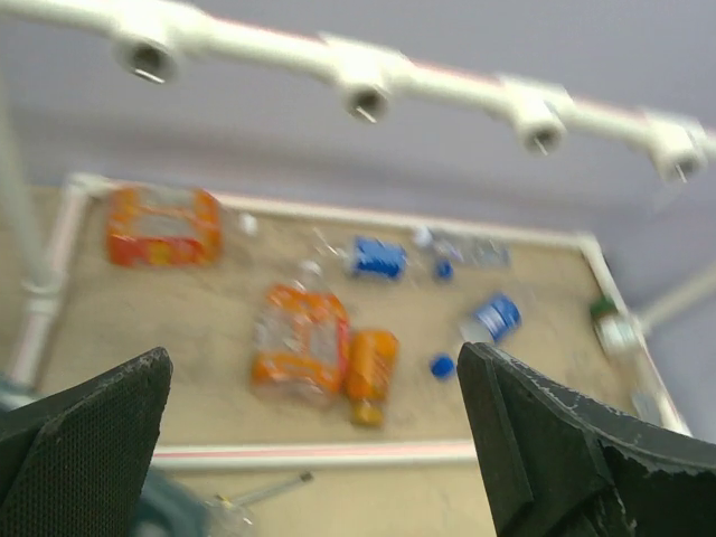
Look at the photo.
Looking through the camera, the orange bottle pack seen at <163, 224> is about twenty-four inches away.
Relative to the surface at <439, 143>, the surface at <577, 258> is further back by eight inches.
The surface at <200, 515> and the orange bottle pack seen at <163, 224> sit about nineteen inches from each other.
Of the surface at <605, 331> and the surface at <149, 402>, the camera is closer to the surface at <149, 402>.
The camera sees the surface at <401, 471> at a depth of twenty-three inches.
